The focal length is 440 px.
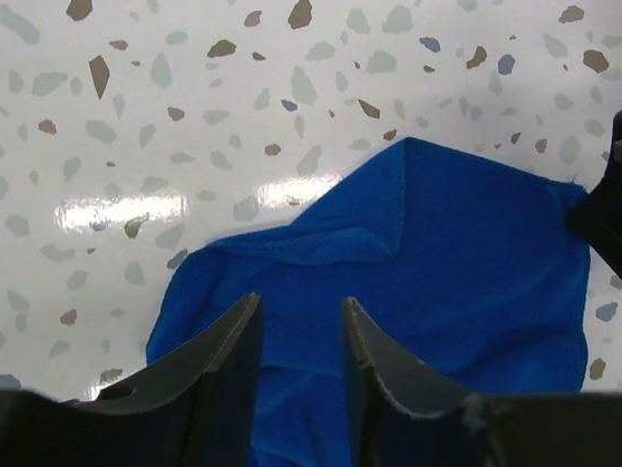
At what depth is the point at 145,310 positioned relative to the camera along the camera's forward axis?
27.7 centimetres

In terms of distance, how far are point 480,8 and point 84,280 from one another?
325mm

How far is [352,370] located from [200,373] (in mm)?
29

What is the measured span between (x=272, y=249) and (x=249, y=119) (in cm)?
8.7

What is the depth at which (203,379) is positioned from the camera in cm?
8.0

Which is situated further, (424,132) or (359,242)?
(424,132)

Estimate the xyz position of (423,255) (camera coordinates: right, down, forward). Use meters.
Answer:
(0.076, 0.015, 0.291)

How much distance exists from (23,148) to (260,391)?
10.44 inches

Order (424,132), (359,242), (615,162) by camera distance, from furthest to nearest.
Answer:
1. (424,132)
2. (359,242)
3. (615,162)

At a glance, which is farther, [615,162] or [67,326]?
[67,326]

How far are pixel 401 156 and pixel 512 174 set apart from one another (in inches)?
3.23

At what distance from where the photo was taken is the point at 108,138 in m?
0.277

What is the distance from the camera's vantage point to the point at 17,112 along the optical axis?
0.272 metres

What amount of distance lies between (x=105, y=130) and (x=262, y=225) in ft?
0.379

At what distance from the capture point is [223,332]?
0.347ft

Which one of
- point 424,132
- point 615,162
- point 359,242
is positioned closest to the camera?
point 615,162

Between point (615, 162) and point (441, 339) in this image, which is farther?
point (441, 339)

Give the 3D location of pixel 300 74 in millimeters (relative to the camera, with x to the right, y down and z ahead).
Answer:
(-7, -106, 289)

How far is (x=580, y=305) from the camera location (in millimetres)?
299

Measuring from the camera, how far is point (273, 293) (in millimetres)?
280

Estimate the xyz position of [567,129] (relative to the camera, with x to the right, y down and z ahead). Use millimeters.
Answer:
(186, -75, 307)

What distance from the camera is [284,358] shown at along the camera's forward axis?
0.872 ft

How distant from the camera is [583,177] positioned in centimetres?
30.7
